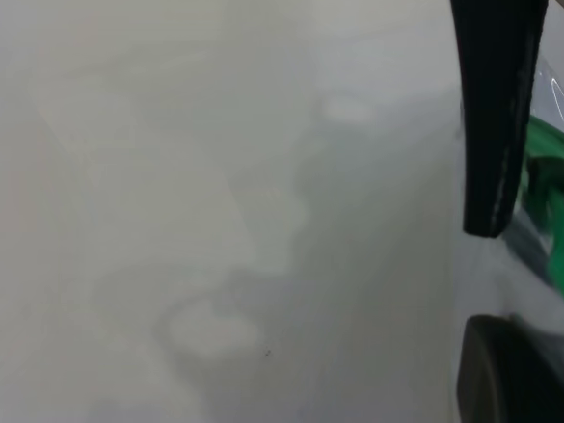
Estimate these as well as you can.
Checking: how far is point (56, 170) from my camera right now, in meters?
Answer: about 0.355 m
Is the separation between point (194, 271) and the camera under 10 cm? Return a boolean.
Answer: false
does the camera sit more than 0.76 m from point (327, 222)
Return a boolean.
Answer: false
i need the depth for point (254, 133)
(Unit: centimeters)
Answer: about 38.1 cm
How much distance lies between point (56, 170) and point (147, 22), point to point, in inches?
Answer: about 6.6 in
